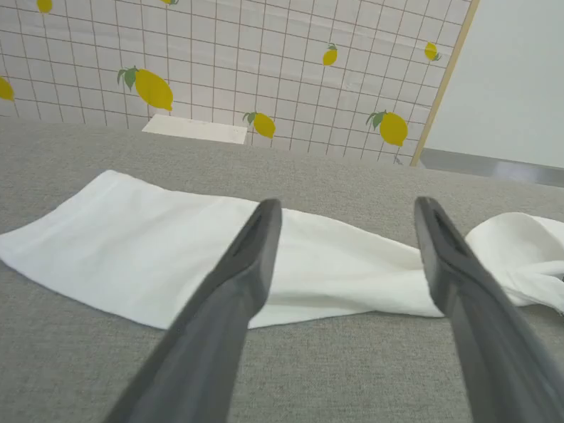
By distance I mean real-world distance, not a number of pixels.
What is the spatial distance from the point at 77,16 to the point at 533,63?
3.949ft

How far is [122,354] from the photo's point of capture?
0.602 feet

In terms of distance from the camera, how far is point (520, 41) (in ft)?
2.96

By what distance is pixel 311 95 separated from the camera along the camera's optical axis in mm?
833

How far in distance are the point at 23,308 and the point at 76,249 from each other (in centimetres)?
4.1

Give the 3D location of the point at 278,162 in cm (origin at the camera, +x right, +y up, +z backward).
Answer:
(-0.4, 5.1, -36.3)

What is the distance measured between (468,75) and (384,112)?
36.2 centimetres

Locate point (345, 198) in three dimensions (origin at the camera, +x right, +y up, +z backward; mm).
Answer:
(58, 13, -318)

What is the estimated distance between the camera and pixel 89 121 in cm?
89.4

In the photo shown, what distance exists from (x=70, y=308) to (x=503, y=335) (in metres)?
0.20

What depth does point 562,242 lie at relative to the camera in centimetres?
24.6

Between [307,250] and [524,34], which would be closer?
[307,250]

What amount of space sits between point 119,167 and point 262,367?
21.5 centimetres

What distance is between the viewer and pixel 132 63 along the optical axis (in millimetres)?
803

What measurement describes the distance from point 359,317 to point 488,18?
1.04m

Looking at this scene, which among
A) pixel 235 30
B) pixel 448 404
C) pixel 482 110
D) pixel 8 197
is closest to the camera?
pixel 448 404

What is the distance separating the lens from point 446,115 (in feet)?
3.45

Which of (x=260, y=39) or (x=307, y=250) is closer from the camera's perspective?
(x=307, y=250)

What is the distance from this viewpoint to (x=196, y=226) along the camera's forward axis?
25.6 cm

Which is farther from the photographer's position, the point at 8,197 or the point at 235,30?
the point at 235,30

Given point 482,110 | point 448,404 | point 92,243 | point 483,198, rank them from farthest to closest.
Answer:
point 482,110 → point 483,198 → point 92,243 → point 448,404

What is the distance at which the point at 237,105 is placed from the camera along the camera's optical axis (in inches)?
33.74

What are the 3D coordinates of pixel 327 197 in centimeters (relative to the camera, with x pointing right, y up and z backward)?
(4.1, 1.3, -31.4)
